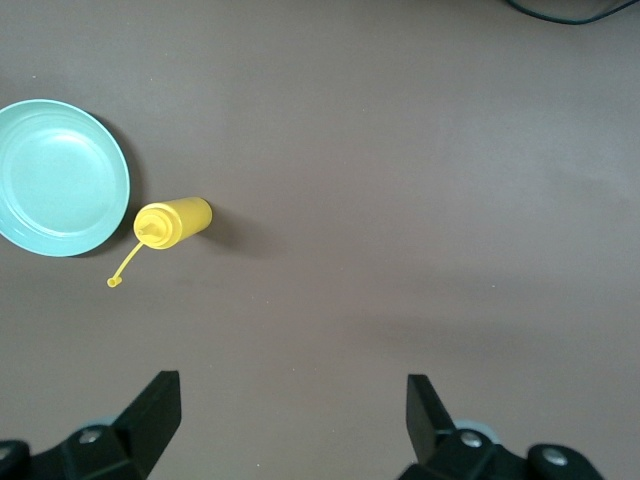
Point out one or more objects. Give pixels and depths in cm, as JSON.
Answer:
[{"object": "mint-green plate", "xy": [56, 180], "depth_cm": 50.9}, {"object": "yellow squeeze bottle", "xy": [173, 222], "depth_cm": 39.7}]

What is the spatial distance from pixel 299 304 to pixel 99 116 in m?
0.365

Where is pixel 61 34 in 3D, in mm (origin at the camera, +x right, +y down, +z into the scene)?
(-329, -262, 484)

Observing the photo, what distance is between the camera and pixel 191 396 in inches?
22.59

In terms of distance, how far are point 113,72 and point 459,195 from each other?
48.3 cm

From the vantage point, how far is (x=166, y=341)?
1.830 ft

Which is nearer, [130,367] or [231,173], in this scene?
[231,173]

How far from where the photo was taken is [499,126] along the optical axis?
0.514 meters

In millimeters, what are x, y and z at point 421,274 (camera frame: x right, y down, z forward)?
(140, 46, 547)

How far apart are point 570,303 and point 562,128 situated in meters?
0.249

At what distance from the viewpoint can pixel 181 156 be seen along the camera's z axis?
51.3 cm

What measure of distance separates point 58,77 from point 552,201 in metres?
0.677

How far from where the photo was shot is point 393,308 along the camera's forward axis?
1.820 ft

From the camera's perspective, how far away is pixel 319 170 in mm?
518

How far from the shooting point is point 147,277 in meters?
0.540

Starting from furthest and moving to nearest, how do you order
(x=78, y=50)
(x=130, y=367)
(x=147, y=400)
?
1. (x=130, y=367)
2. (x=78, y=50)
3. (x=147, y=400)

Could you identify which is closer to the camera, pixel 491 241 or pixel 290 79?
pixel 290 79

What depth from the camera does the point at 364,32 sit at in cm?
49.0
